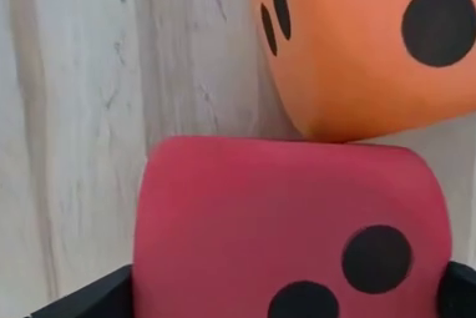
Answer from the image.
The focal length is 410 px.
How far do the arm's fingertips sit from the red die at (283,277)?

15 millimeters

